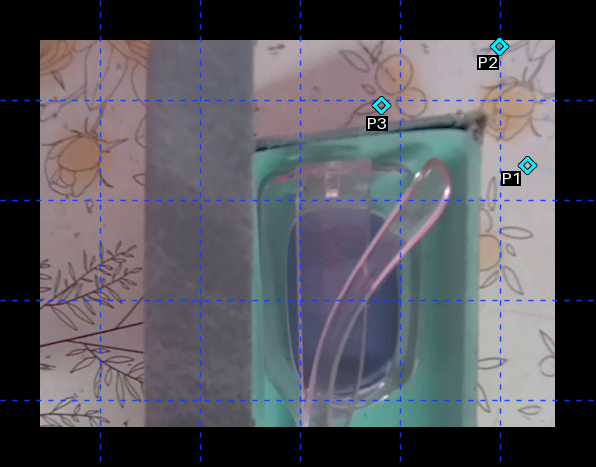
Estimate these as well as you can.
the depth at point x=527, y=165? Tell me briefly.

About 0.178 metres from the camera.

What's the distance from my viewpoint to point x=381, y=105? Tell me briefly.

0.170 metres from the camera.

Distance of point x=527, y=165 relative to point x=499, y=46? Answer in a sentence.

They're about 0.037 metres apart.

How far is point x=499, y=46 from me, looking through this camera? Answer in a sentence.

I'd estimate 0.181 metres.

